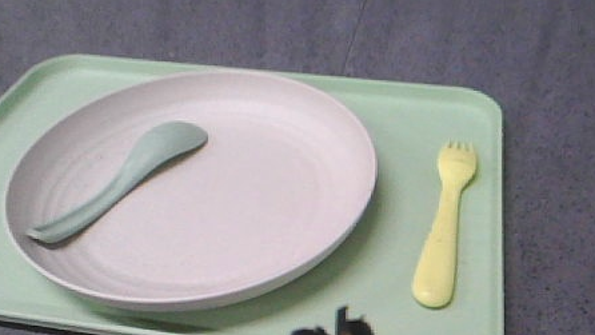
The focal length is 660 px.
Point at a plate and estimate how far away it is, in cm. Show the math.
Position in the image: (239, 218)
Edge pixels: (14, 242), (369, 141)
Apparent size = sqrt((369 - 14)^2 + (242 - 141)^2) = 369 px
True size ≈ 21.8 cm
Distance = focal length * true size / apparent size = 660 * 21.8 / 369 = 39.0 cm
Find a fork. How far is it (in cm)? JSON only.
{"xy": [455, 159], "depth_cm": 43.7}
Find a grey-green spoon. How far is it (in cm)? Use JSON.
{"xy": [171, 139], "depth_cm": 45.3}
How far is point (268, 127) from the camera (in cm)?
48.2
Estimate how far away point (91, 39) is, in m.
0.618
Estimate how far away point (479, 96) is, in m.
0.496
